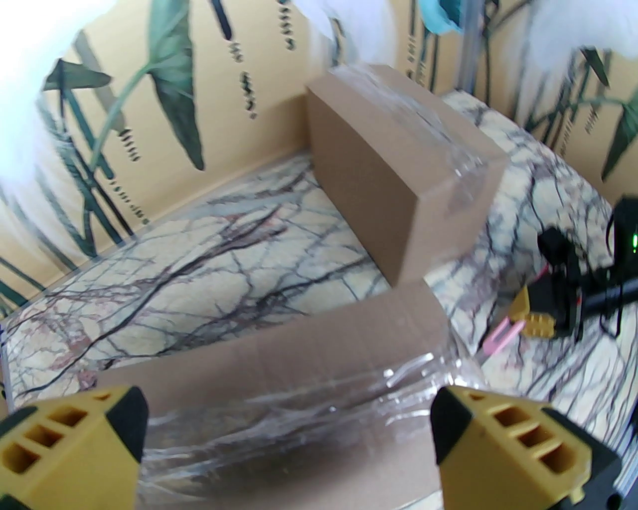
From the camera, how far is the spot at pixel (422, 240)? It's 0.307 m away.
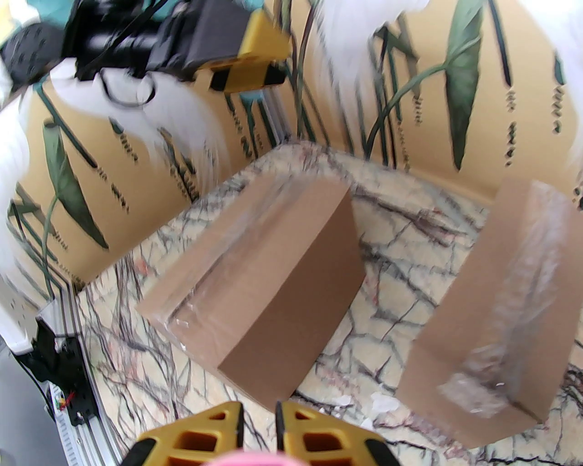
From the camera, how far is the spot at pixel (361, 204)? It's 0.538 m away.
